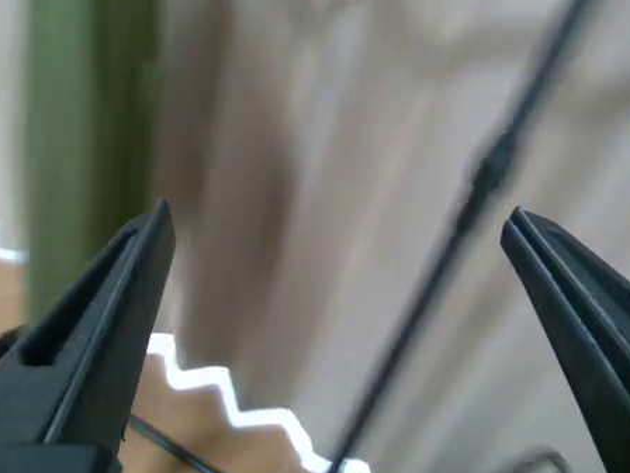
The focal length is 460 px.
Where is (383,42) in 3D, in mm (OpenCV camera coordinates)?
(97, -273, 650)

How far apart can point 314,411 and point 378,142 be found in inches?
24.20

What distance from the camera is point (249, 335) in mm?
989

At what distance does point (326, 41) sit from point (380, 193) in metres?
0.245

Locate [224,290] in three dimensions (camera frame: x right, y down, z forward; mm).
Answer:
(-188, 114, 948)

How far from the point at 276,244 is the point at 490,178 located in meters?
0.516

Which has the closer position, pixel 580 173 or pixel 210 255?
pixel 580 173

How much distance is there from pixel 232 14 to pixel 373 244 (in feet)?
1.399

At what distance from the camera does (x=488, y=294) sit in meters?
0.766

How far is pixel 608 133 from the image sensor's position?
0.618 meters

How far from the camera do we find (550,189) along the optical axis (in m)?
0.667

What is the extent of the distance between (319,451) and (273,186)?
0.577 meters

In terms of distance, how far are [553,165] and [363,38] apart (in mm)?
325

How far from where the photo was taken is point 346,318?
0.878 meters

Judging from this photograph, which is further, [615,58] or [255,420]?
[255,420]

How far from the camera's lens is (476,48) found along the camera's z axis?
613 mm

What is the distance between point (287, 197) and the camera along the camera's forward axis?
0.810 metres

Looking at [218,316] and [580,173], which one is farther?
[218,316]

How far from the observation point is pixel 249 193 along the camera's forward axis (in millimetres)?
827

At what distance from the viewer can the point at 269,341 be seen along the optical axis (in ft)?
3.201

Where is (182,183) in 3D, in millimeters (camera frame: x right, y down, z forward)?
(-250, -99, 860)
